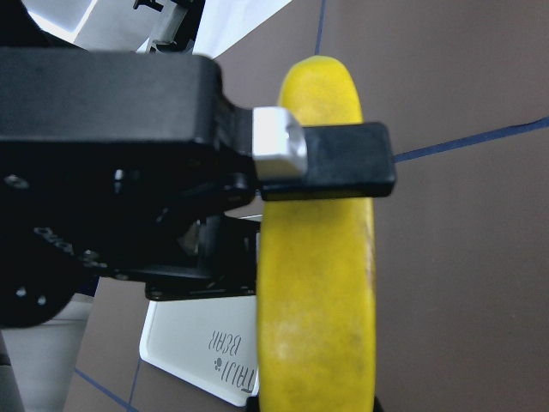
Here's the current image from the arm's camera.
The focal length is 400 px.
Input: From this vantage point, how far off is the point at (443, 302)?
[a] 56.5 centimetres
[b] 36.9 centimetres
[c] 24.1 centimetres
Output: b
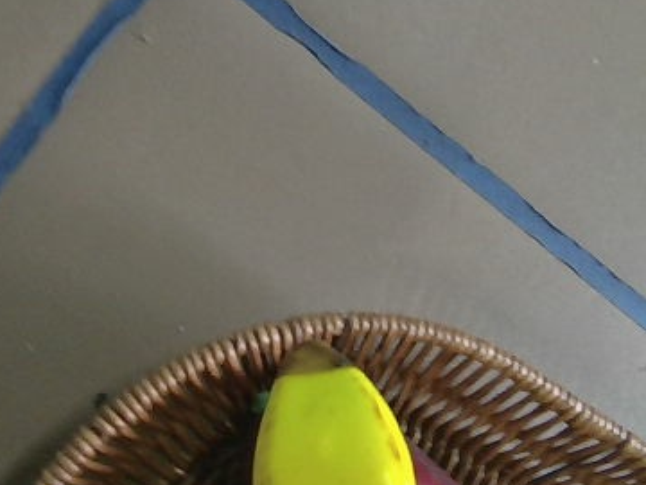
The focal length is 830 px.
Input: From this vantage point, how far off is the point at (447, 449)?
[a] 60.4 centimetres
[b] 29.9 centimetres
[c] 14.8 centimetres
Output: b
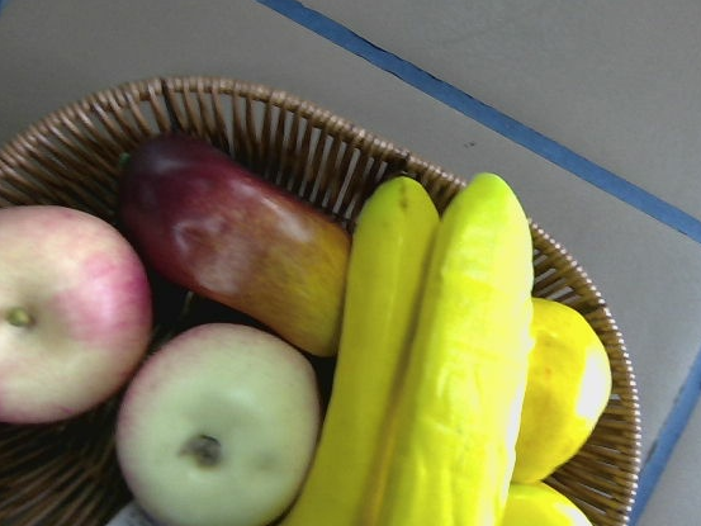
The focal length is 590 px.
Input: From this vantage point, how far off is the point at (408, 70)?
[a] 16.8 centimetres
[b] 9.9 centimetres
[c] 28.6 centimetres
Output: c
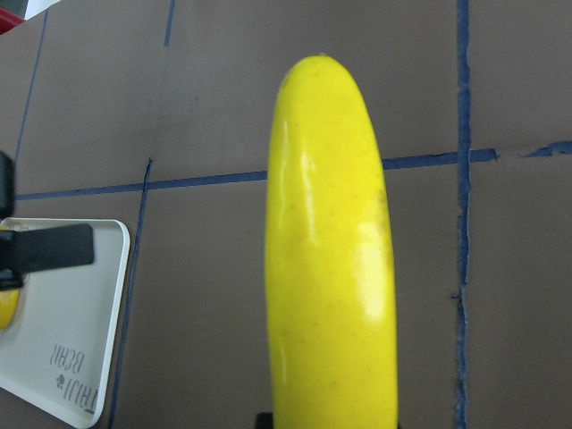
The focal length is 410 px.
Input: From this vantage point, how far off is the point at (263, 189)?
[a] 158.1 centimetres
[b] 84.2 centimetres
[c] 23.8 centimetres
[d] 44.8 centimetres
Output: d
